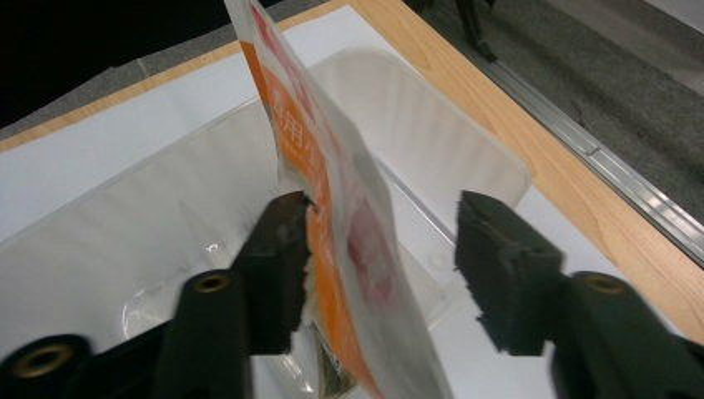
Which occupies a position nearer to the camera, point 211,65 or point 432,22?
point 211,65

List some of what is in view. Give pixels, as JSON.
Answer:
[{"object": "pouch", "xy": [331, 216]}]

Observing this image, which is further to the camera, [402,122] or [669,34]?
[669,34]

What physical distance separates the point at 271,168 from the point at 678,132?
1.356 meters

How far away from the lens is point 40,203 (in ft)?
0.910

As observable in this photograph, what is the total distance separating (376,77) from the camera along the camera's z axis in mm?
224

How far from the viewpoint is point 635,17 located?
4.239 feet

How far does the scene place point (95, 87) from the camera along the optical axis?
1.093 meters

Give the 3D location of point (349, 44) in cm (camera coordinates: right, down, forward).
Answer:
(-0.2, -15.2, 35.4)

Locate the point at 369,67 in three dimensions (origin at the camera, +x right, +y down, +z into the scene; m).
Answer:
(0.011, -0.081, 0.221)

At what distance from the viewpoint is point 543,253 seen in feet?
0.226

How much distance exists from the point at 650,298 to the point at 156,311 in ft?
1.088

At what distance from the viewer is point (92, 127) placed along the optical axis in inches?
12.33

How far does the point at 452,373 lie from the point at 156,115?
0.311 metres

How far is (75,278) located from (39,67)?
110.6 cm

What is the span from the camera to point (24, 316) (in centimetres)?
17.0

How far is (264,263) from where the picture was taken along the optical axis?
0.071m

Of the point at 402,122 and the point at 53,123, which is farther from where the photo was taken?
the point at 53,123
